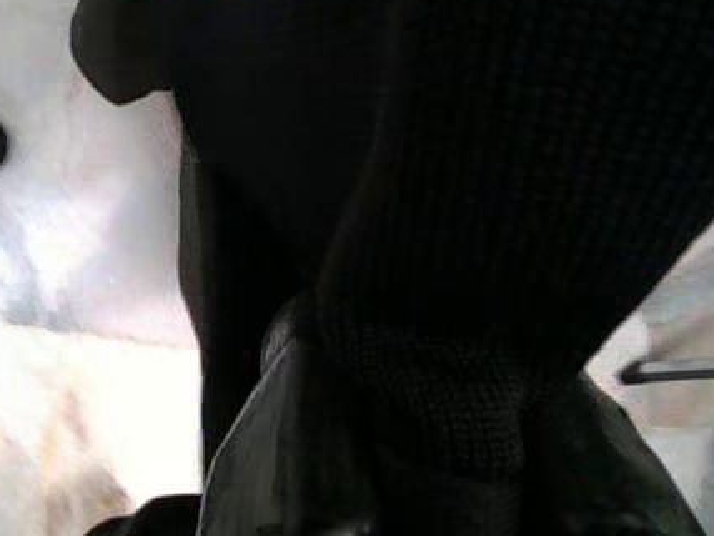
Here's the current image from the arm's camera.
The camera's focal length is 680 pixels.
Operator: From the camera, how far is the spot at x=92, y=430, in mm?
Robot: around 721 mm
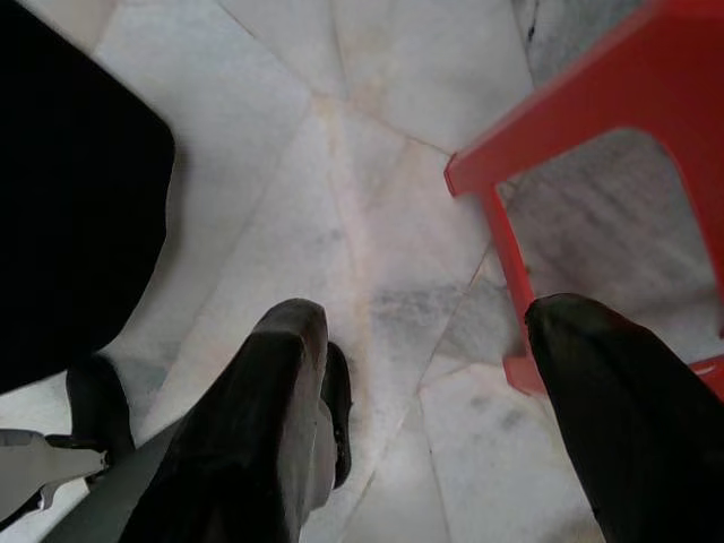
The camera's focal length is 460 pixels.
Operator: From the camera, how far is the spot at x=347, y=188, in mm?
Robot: around 626 mm
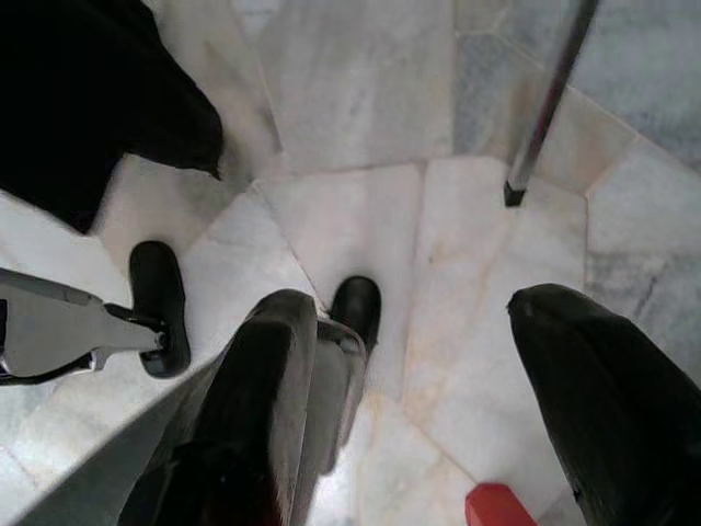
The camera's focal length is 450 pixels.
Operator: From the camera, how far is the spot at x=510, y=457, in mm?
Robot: around 657 mm
